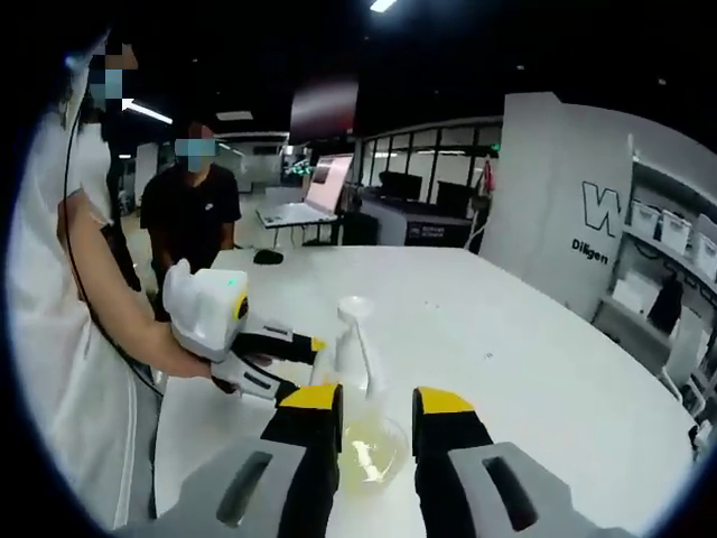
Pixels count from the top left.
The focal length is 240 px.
For this image, determine the depth of the surface at column 215, row 113. In centimeters, please. Round it.
Answer: 317 cm from the camera.
How far is the surface at column 353, row 114 from me, looking through this camera, in centimeters? Round it.
Answer: The surface at column 353, row 114 sits about 63 cm away.
What is the direct line distance between the surface at column 353, row 114 and the surface at column 215, row 113, in centimeters? Round it.
Answer: Approximately 479 cm.
Could you estimate how much farther the surface at column 415, row 299 is from the camera than the surface at column 424, row 438, in centimeters? Round it.
Answer: 58 cm farther.
By how much does the camera's distance to the surface at column 443, row 181 exceed its distance to the surface at column 469, row 216, in centimeters? Round it.
Answer: Roughly 75 cm.
what depth is the surface at column 252, row 193 at
In centimeters, please. Round it.
Answer: That's 419 cm.
